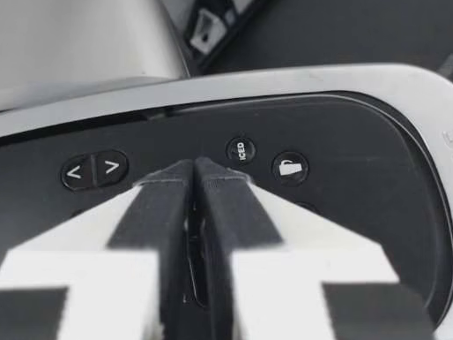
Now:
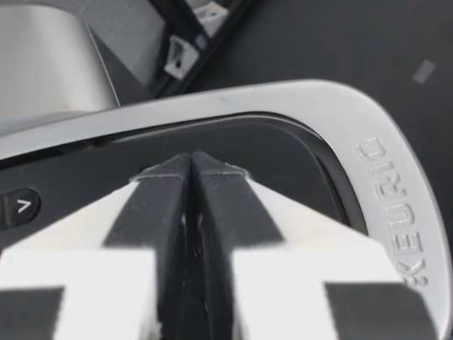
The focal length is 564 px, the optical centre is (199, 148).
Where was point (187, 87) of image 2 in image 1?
[210, 63]
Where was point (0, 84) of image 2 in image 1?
[76, 43]
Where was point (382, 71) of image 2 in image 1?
hidden
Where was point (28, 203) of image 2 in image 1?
[116, 165]
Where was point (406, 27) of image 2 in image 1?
[435, 20]
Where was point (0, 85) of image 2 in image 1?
[76, 44]
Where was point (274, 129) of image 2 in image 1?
[364, 109]
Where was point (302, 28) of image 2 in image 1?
[331, 12]
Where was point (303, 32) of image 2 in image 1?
[331, 16]
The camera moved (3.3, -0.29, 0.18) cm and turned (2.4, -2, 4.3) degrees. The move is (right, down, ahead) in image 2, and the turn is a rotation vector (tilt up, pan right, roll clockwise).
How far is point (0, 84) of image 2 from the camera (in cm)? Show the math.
Same point in image 1: (76, 43)
Lens distortion: small
Without the rotation = (76, 43) rotated by (-2.4, 2, -4.3) degrees = (91, 77)
Parallax in x = 91 − 0 = 91 px
Pixels from centre = 91 − 199 = -108 px
Depth = (focal length × move right − pixels from centre × move ahead) / parallax = (564 × 3.3 − (-108) × 0.18) / 91 = (1861.2 − (-19.44)) / 91 = 1880.64 / 91 = 20.7 cm
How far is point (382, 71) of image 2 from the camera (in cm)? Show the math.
Same point in image 1: hidden, so can't triangulate
Estimated depth ≈ 44.6 cm
